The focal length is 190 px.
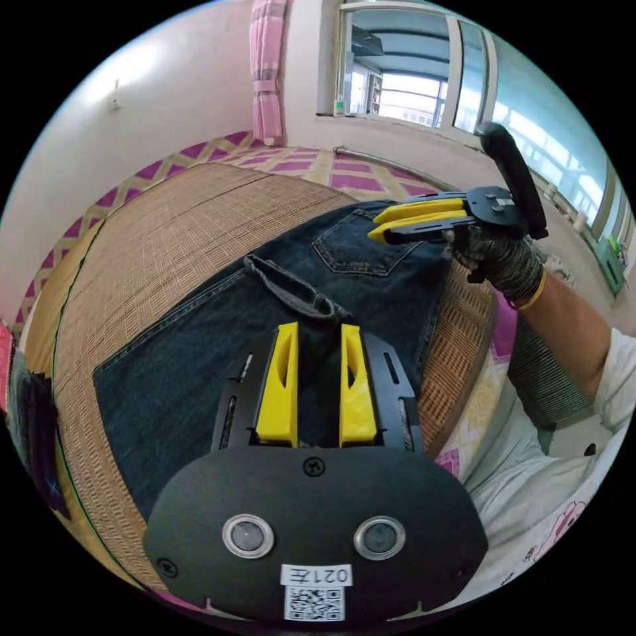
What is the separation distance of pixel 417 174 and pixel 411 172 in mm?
40

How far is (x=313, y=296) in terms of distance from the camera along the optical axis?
0.761ft

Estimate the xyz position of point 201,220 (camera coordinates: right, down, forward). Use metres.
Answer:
(-0.336, -0.285, 0.407)

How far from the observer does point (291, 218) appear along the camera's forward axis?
1.263ft

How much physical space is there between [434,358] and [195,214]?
0.692 meters

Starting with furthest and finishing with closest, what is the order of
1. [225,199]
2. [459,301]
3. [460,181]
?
[460,181], [225,199], [459,301]

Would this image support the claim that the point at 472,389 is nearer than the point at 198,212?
Yes

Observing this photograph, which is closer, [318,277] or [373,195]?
[318,277]

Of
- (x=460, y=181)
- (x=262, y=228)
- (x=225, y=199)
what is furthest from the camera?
(x=460, y=181)

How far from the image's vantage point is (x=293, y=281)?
0.246 metres

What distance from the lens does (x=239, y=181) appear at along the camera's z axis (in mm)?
584

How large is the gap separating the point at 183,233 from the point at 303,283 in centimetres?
41.6

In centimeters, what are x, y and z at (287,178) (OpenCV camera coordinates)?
(-12.8, -53.9, 56.2)

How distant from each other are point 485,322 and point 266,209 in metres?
0.550

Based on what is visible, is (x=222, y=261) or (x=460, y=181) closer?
(x=222, y=261)

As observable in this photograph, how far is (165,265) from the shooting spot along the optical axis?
311mm

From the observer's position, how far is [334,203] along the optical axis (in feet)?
1.431

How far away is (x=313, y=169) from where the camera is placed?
686mm

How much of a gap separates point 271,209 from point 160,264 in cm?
30.4

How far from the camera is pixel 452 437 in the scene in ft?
0.561

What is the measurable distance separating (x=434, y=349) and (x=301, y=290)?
20.0cm

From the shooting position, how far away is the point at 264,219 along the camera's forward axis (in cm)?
38.5

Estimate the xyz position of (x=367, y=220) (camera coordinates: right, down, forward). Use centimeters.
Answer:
(9.1, -20.8, 33.8)
